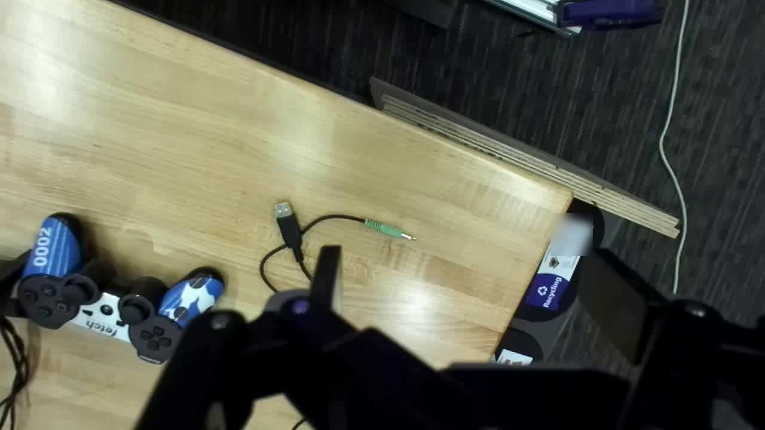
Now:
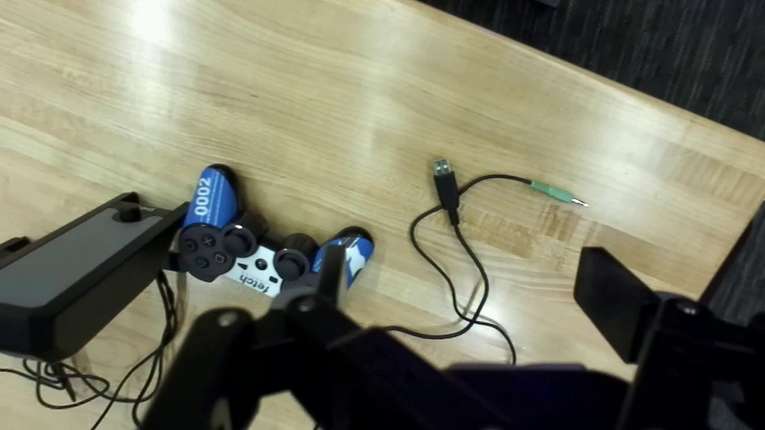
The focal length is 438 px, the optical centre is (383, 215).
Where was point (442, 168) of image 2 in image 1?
[283, 211]
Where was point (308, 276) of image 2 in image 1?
[154, 319]
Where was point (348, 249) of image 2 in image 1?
[195, 290]
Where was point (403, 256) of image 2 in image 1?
[255, 290]
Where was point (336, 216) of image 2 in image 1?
[188, 257]
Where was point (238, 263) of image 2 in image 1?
[82, 310]
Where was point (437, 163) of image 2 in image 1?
[278, 207]
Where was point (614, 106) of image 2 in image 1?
[430, 155]
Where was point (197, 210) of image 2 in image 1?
[36, 261]
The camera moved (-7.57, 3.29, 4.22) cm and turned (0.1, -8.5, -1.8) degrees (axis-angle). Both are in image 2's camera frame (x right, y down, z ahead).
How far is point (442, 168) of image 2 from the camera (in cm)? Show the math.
Same point in image 1: (283, 211)
Lens distortion: small
Corrected for the turn = (283, 211) rotated by (-0.1, 8.5, 1.8) degrees = (350, 210)
Disparity in x = 350 - 442 = -92 px
Pixels from centre = 350 - 383 = -33 px
Depth = (focal length * move right - pixels from centre * move ahead) / disparity = (438 * (-7.57) - (-33) * 4.22) / (-92) = (-3315.66 - (-139.26)) / (-92) = -3176.4 / (-92) = 34.5 cm
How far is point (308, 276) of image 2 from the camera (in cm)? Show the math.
Same point in image 1: (154, 319)
Lens distortion: small
Corrected for the turn = (154, 319) rotated by (-0.1, 8.5, 1.8) degrees = (228, 307)
Disparity in x = 228 - 308 = -80 px
Pixels from centre = 228 - 383 = -155 px
Depth = (focal length * move right - pixels from centre * move ahead) / disparity = (438 * (-7.57) - (-155) * 4.22) / (-80) = (-3315.66 - (-654.1)) / (-80) = -2661.56 / (-80) = 33.3 cm
